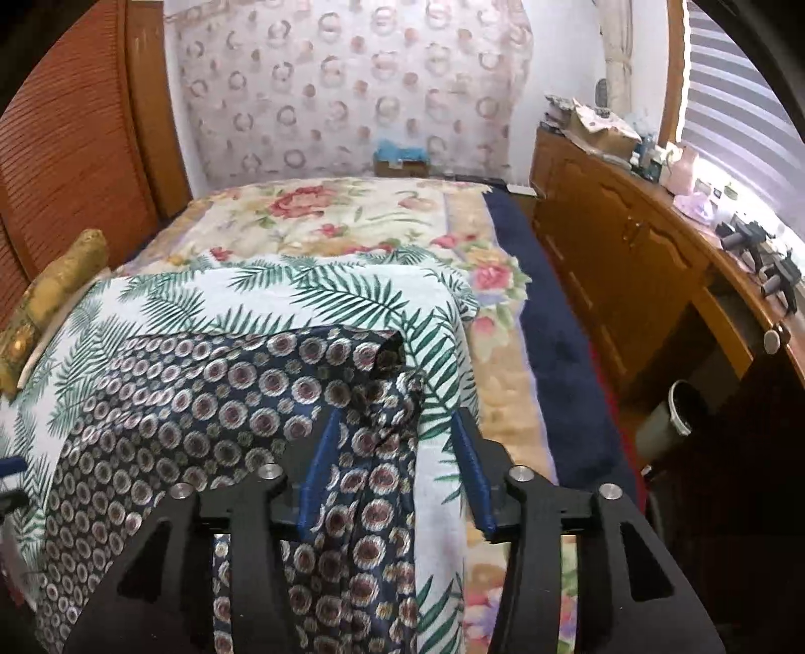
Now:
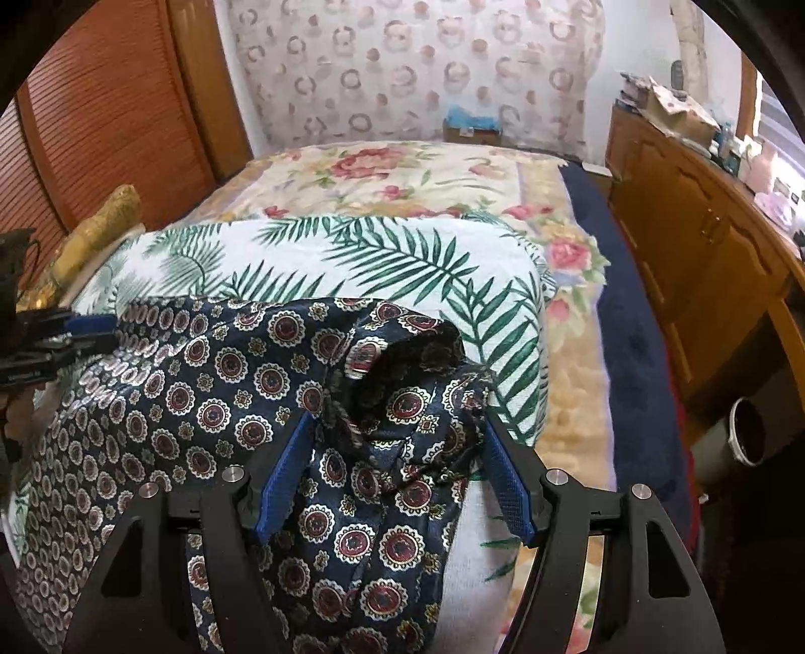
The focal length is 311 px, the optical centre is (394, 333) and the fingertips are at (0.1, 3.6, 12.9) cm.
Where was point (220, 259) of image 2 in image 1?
[201, 304]
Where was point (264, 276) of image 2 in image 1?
[245, 318]
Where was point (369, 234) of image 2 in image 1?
[324, 280]
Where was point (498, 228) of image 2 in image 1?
[424, 265]
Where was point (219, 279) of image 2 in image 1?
[205, 321]
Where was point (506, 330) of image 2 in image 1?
[431, 344]
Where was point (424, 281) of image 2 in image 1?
[371, 315]
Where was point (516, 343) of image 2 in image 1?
[439, 352]
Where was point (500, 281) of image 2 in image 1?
[425, 311]
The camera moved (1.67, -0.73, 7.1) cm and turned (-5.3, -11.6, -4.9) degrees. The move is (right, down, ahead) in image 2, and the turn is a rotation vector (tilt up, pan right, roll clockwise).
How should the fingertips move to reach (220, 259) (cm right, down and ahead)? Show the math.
Same point in image 1: (201, 304)
Lens distortion: too large to triangulate
Estimated depth ≈ 24.2 cm
Right of the camera ≈ -15.7 cm
Down from the camera ≈ -6.6 cm
From the fingertips = (right, down, depth) − fingertips = (-15.7, -6.6, 24.2) − (0.1, 3.6, 12.9) = (-15.8, -10.2, 11.3) cm
Between the fingers? no
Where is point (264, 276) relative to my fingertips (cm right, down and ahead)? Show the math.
Same point in image 1: (245, 318)
Lens distortion: too large to triangulate
Estimated depth ≈ 21.4 cm
Right of the camera ≈ -9.7 cm
Down from the camera ≈ -4.2 cm
From the fingertips = (right, down, depth) − fingertips = (-9.7, -4.2, 21.4) − (0.1, 3.6, 12.9) = (-9.8, -7.8, 8.5) cm
Between the fingers? no
